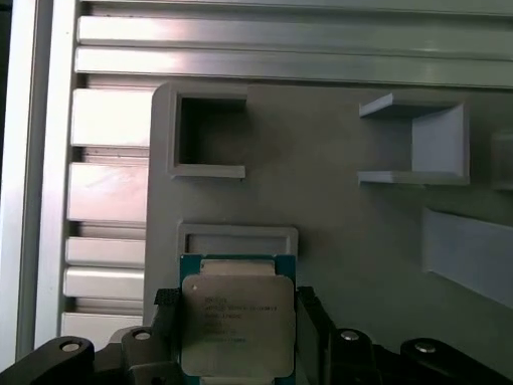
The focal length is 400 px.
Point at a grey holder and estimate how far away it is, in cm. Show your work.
Location: (440, 123)
Edge pixels: (413, 183), (415, 99)
Apparent size = √((415 − 413)² + (183 − 99)²) = 84 px
True size ≈ 3.5 cm
Distance from the camera = focal length × true size / apparent size = 400 × 3.5 / 84 = 16.7 cm
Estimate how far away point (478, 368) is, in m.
0.10
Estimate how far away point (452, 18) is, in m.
0.21
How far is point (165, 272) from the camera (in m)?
0.20
